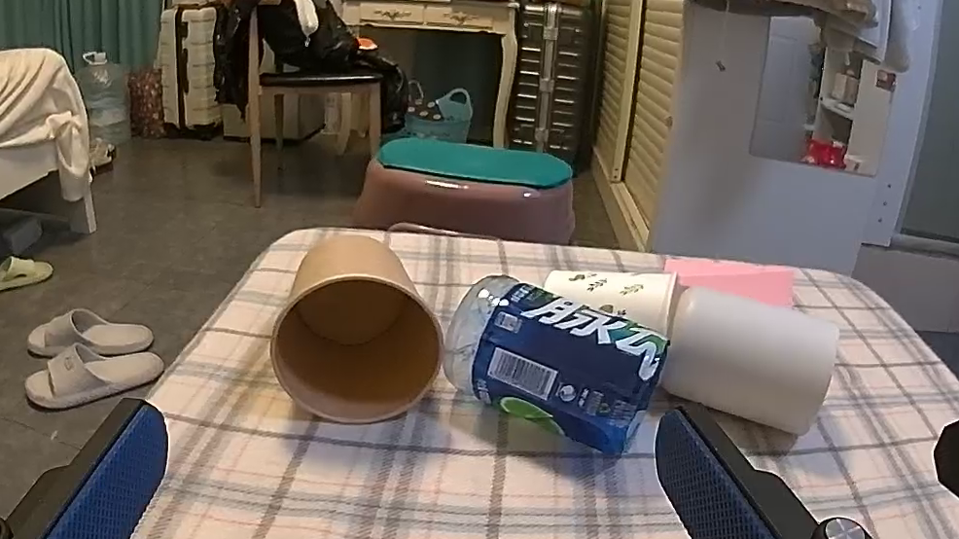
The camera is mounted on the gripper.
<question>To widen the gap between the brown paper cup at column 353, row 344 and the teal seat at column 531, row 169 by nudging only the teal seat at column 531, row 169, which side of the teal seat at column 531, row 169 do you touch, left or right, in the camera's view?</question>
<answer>left</answer>
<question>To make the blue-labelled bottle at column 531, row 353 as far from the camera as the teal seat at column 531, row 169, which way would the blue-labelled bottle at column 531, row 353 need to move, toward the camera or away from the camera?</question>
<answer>away from the camera</answer>
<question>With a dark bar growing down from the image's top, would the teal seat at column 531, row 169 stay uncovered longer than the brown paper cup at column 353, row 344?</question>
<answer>no</answer>
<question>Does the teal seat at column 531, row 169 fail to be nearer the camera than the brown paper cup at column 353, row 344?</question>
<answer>yes</answer>
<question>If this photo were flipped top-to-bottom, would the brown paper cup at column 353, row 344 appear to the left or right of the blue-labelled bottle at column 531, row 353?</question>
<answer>left</answer>
